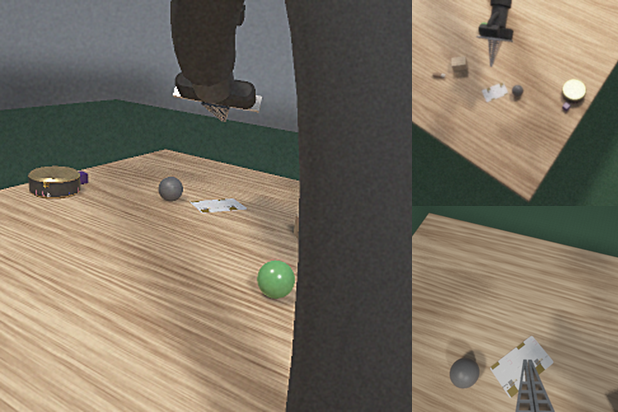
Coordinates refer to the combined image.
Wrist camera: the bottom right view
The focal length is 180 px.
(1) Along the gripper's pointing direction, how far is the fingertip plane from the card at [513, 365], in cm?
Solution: about 8 cm
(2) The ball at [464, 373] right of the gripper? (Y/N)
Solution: N
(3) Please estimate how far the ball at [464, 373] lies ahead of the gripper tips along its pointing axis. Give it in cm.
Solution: about 5 cm
